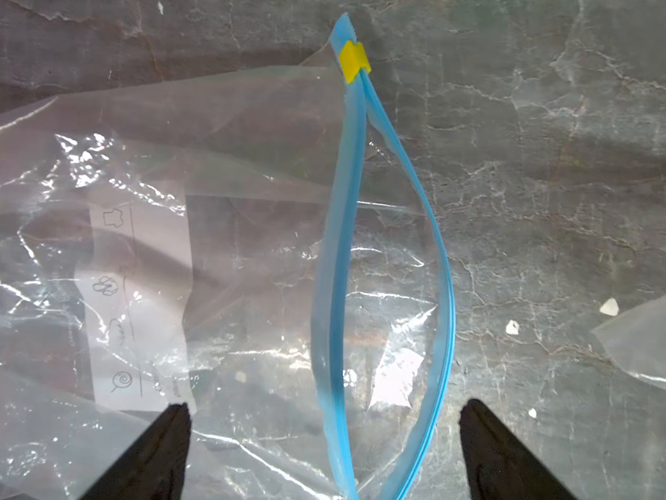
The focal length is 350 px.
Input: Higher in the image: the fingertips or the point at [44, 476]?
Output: The fingertips.
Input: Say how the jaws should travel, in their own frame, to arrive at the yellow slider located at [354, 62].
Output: Right: 0.5 inches, up: 3.0 inches, forward: 4.2 inches.
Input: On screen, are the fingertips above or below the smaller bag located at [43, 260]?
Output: Below.
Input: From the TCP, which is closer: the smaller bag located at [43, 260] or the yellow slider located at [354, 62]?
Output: The yellow slider.
